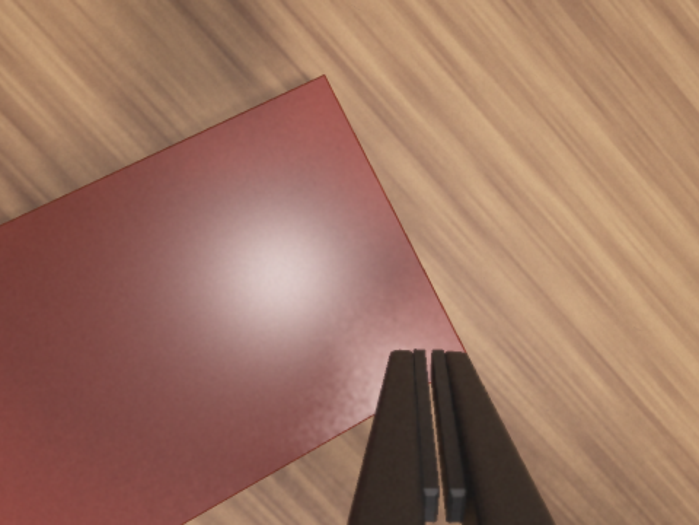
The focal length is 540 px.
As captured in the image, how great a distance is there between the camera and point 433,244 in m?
0.194

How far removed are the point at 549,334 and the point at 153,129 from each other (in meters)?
0.159

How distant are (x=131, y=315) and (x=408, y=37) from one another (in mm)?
132

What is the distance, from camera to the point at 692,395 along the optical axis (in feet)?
0.665

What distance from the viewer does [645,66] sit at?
20.1 cm

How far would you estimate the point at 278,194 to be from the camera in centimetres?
16.0

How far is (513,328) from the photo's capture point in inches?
7.73

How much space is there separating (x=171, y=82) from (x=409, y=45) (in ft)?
0.276

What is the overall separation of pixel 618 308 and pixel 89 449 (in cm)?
18.4

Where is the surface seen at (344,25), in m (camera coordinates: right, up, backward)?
(-0.002, 0.084, -0.191)

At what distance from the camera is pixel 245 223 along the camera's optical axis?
0.523 ft

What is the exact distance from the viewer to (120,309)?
15.6cm

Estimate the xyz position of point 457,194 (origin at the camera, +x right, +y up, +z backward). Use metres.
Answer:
(0.040, 0.025, -0.195)

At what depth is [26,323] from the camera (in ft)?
0.506
